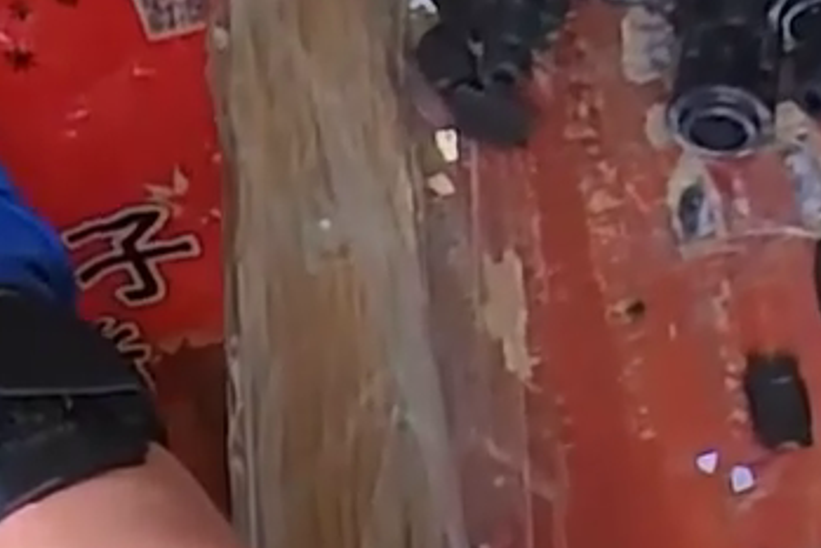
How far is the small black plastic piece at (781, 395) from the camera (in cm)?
31.5
